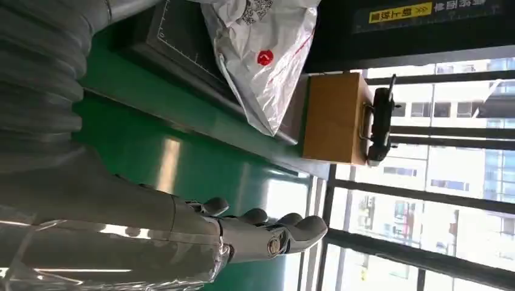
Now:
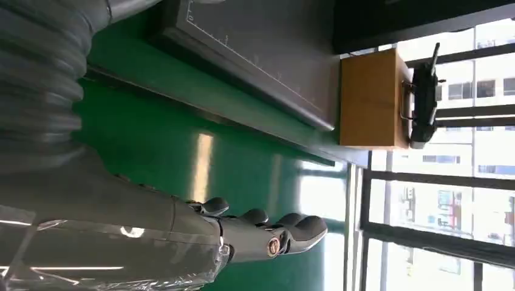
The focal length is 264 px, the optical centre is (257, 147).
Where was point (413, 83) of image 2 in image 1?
[373, 106]
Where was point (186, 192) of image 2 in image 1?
hidden
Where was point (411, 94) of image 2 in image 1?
[371, 114]
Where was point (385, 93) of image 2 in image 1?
[347, 113]
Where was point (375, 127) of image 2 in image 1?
[336, 144]
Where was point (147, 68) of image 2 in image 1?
[114, 79]
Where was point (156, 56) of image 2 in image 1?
[125, 67]
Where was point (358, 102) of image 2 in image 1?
[323, 118]
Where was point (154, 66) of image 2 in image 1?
[122, 78]
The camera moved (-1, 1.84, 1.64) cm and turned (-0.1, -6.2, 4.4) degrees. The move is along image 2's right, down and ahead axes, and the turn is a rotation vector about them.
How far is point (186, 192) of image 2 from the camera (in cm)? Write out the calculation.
Same point in image 1: hidden, so can't triangulate
Depth ≈ 32.6 cm
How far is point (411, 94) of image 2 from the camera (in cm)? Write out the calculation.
Same point in image 1: (371, 114)
Lens distortion: small
With the camera's turn undone = (371, 114) rotated by (0.1, 6.2, -4.4) degrees = (404, 101)
Shift in x = 404 - 411 = -7 px, too small to triangulate
Depth ≈ 65.5 cm
